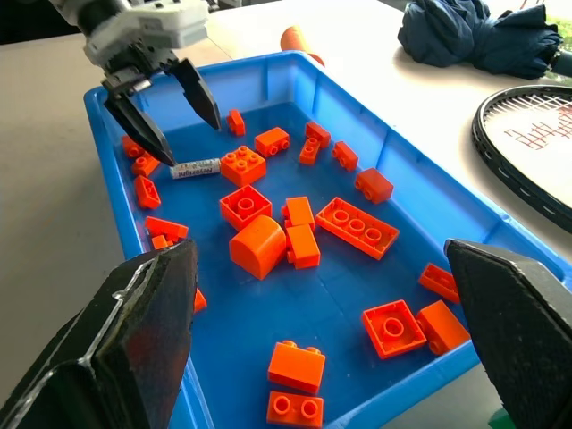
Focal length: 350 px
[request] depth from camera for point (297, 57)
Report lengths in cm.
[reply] Roughly 37.9 cm.
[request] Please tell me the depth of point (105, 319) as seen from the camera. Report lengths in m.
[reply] About 0.061 m.
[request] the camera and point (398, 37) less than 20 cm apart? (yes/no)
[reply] no
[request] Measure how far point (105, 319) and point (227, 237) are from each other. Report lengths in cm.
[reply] Looks like 22.3 cm.
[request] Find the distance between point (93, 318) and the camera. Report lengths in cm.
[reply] Roughly 6.1 cm from the viewpoint.
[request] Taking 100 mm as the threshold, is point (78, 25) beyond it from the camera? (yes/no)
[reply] yes
